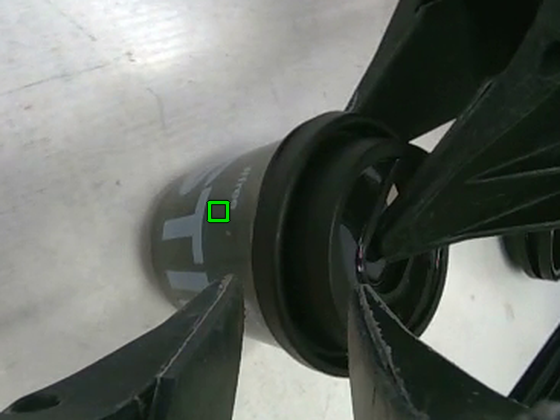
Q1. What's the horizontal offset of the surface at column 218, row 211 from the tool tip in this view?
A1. Approximately 2.8 centimeters left.

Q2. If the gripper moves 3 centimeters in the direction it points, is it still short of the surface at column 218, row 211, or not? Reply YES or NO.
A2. YES

